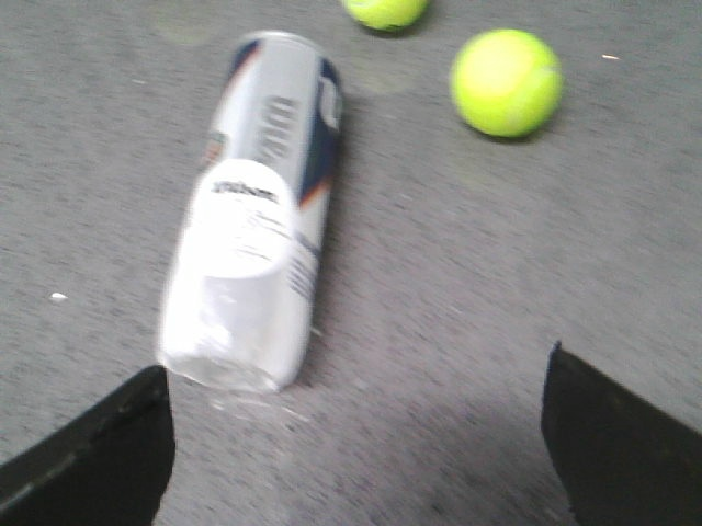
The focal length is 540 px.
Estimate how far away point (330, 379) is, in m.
0.301
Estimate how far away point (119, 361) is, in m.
0.316
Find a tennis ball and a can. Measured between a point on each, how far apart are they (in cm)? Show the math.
Tennis ball: pixel (506, 73), depth ≈ 33.4 cm
Can: pixel (245, 267), depth ≈ 26.4 cm
Gap in the image plane ≈ 18.9 cm
Depth gap = 33.4 - 26.4 = 7.0 cm
Distance = sqrt(gap in the image plane^2 + depth gap^2) = sqrt(18.9^2 + 7.0^2) = 20.2 cm
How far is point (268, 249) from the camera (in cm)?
27.2
